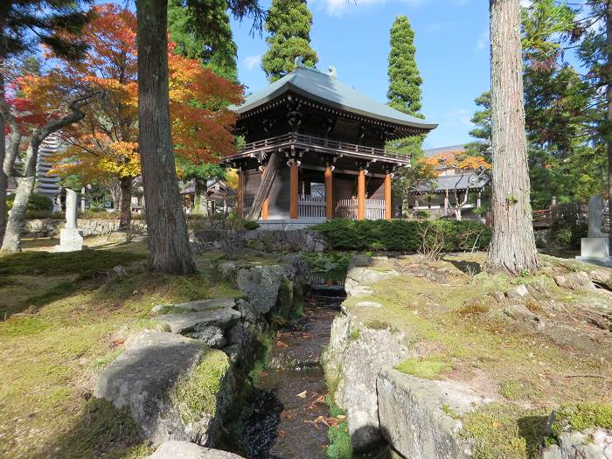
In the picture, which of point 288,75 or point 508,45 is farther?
point 288,75

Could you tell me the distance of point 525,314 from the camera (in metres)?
3.37

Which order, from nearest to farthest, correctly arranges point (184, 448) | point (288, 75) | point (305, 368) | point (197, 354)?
point (184, 448) < point (197, 354) < point (305, 368) < point (288, 75)

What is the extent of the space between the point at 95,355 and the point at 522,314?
13.4 ft

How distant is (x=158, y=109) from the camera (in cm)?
533

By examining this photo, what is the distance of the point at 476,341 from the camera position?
3020 mm

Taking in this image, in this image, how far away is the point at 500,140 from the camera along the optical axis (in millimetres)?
4715

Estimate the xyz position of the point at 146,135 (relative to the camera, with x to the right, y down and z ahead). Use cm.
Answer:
(-253, -149, 530)

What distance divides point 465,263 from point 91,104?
46.5ft

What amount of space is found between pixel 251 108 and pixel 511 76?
43.2 ft

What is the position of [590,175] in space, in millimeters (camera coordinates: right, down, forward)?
(20176, -3843, 23766)

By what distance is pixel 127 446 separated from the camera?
6.47 ft

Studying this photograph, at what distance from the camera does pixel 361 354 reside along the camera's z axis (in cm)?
343

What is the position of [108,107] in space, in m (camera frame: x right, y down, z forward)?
(-7.27, -4.48, 12.37)

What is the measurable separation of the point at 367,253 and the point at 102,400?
12.5m

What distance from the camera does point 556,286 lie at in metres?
4.16

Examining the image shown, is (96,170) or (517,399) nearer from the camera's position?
(517,399)

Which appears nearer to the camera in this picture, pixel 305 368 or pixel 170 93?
pixel 305 368

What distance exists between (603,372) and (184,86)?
562 inches

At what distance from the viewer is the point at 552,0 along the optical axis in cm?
755

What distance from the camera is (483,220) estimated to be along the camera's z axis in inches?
1128

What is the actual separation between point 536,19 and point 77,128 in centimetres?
1580

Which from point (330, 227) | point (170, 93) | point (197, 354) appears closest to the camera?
point (197, 354)
